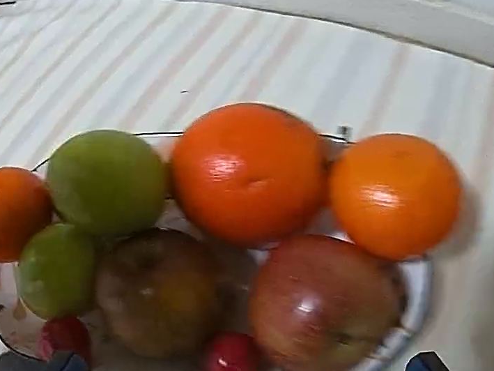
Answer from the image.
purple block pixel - Can't see any purple block
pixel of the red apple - [325, 304]
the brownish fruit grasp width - 62 millimeters
